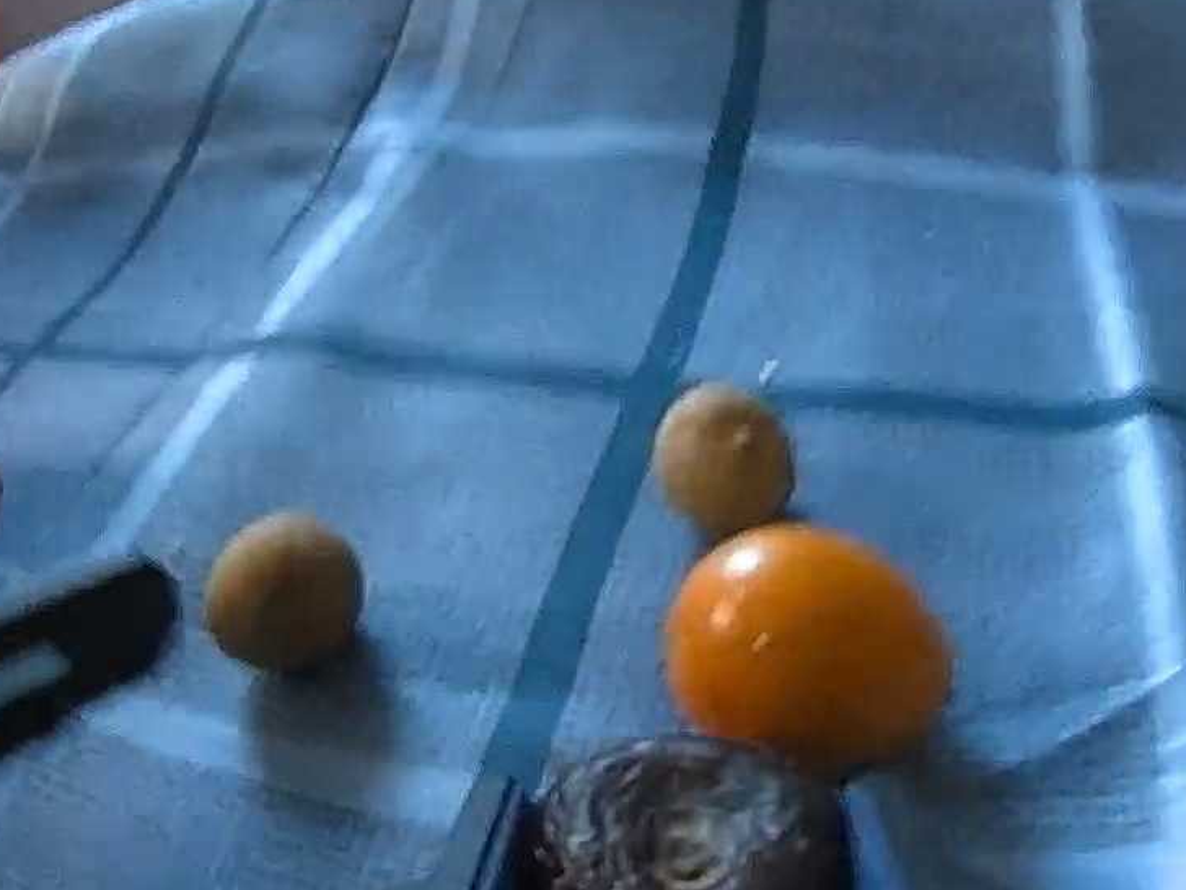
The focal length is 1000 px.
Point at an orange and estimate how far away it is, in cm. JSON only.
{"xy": [802, 643], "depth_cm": 13.0}
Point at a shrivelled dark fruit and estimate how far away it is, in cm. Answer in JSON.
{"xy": [685, 871], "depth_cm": 10.4}
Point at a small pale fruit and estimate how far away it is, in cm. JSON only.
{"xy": [285, 584], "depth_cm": 15.7}
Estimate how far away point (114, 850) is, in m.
0.142
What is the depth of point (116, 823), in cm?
14.6
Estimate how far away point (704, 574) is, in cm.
14.1
